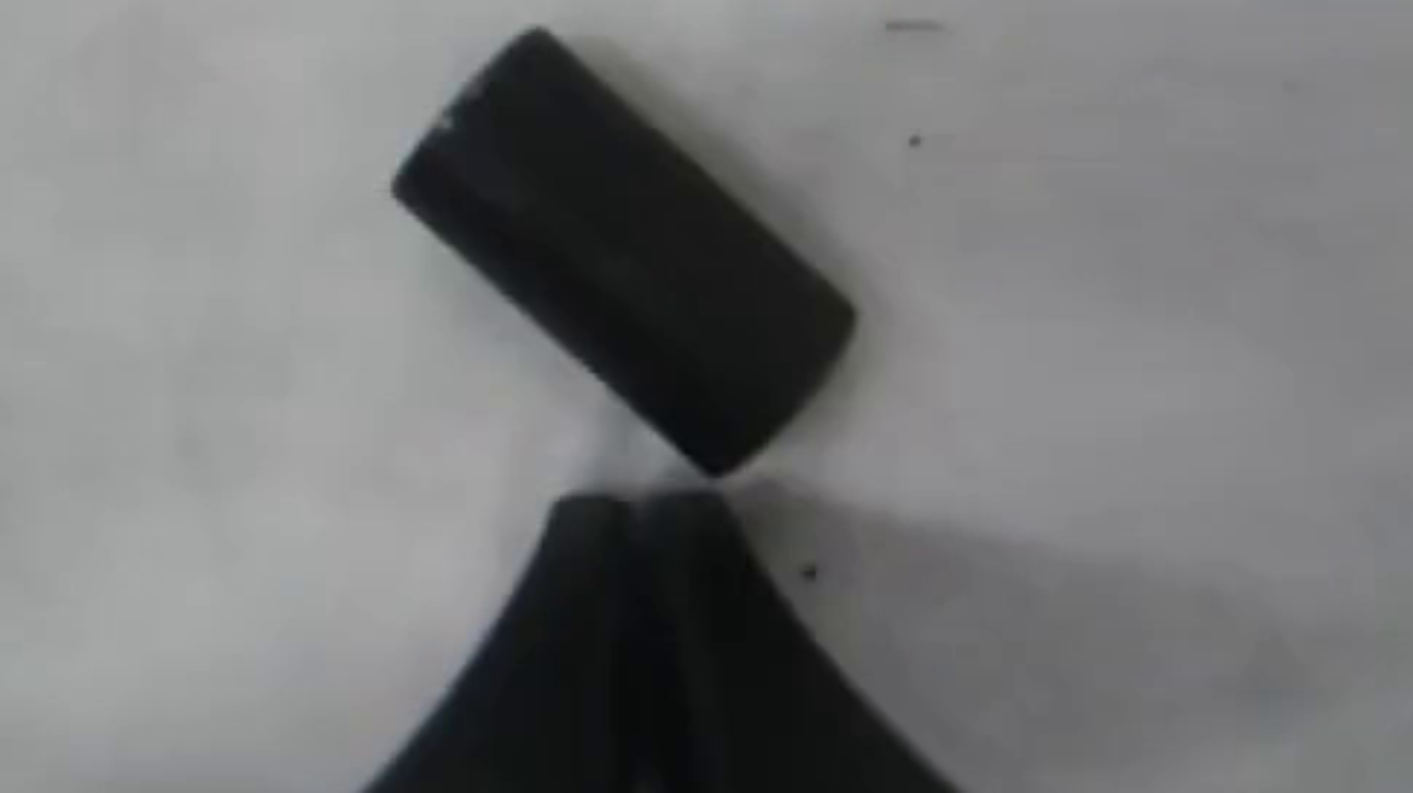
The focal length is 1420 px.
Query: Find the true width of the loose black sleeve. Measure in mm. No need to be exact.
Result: Around 18mm.
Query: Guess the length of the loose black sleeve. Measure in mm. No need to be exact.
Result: Around 36mm.
